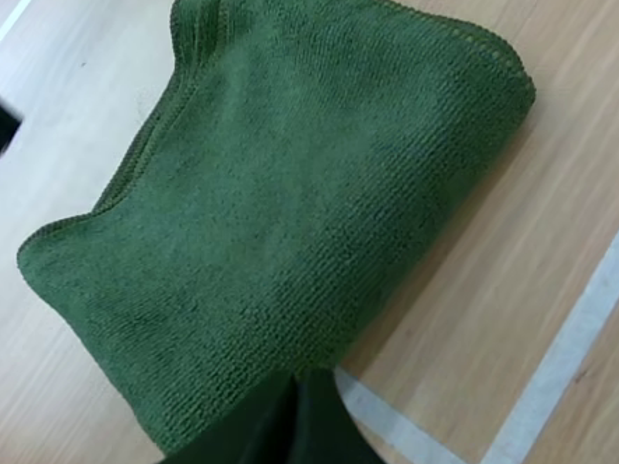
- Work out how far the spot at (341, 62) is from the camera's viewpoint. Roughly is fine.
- 226 millimeters
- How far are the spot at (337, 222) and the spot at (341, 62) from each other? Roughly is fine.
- 70 millimeters
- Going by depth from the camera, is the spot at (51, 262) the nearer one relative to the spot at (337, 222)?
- no
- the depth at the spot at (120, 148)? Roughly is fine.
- 328 millimeters
